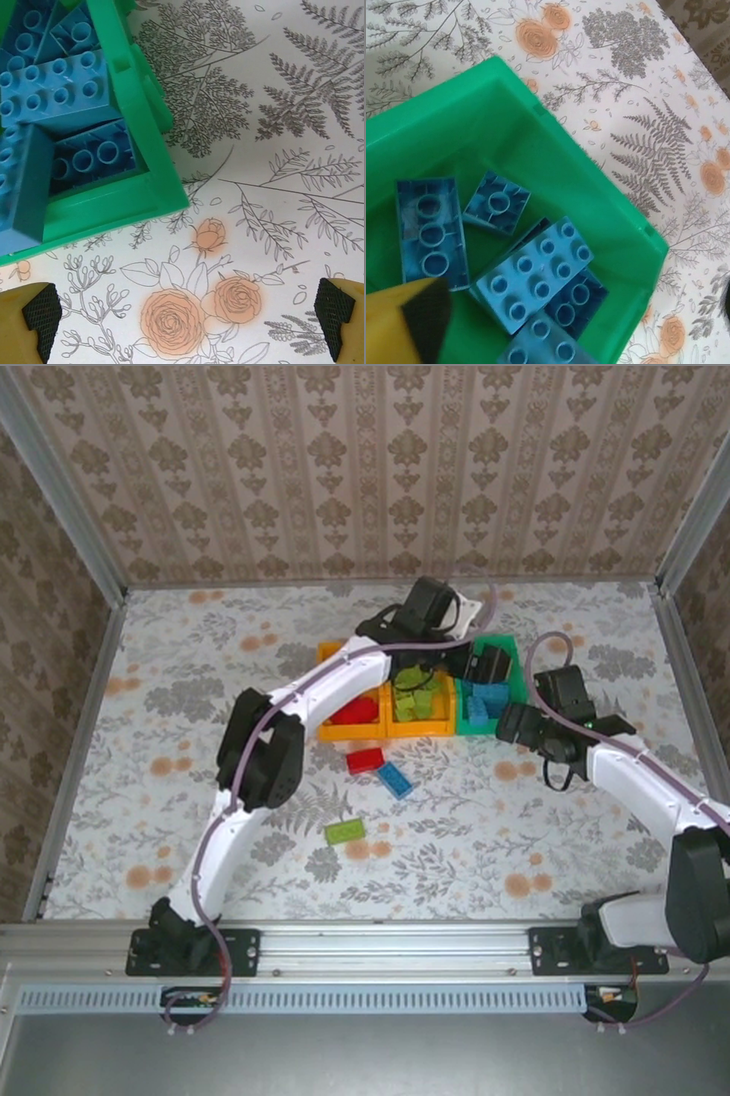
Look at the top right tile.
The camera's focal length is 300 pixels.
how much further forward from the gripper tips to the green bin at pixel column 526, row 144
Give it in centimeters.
8.8 centimeters

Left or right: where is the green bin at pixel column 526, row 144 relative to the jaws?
left

